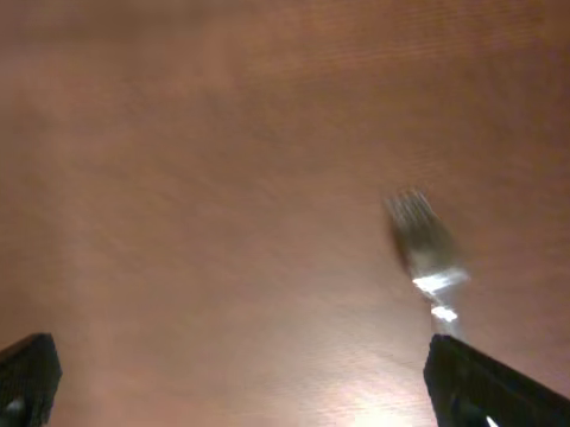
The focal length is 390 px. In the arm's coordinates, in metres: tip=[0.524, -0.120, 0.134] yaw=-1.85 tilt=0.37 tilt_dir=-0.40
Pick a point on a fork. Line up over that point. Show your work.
Fork: at (426, 247)
Spot straight below the gripper: (227, 256)
Error right in the picture ≈ 0.120 m
Error up in the picture ≈ 0.005 m
Picture right, in the arm's axes = (cos(yaw), sin(yaw)) = (cos(-1.85), sin(-1.85)) = (-0.276, -0.961)
Picture up, in the arm's axes = (-sin(yaw), cos(yaw)) = (0.961, -0.276)
Move = error right · picture right + error up · picture up = 0.120 · (-0.276, -0.961) + 0.005 · (0.961, -0.276) = (-0.028, -0.117) m
Goal = tip + move = (0.524, -0.120) + (-0.028, -0.117) = (0.496, -0.237) m
Length of the move = √((-0.028)² + (-0.117)²) = 0.120 m
Lined up already (within 0.02 m)? 0.120 ≥ 0.02, so no
